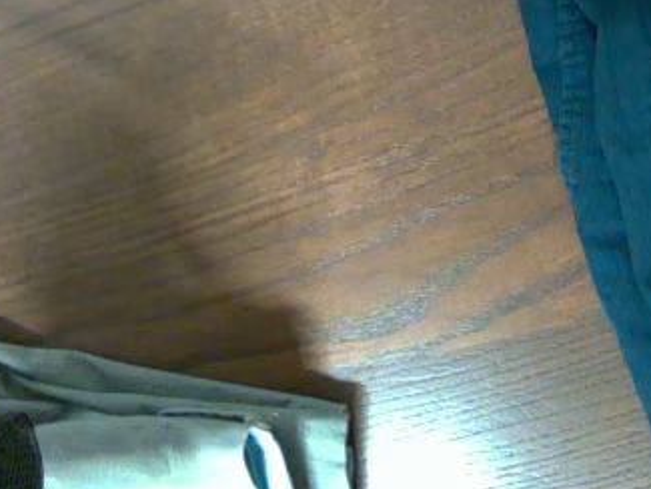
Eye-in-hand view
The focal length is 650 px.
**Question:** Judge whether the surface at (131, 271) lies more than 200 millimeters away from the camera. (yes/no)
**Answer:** Yes.

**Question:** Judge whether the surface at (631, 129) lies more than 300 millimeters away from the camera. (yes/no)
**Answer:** No.

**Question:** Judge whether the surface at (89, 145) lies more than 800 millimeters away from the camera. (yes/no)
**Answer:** No.

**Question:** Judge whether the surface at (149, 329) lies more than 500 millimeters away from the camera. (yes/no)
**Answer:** No.

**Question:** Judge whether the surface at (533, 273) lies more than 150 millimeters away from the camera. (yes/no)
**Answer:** Yes.

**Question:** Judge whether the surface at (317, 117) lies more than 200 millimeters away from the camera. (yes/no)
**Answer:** Yes.

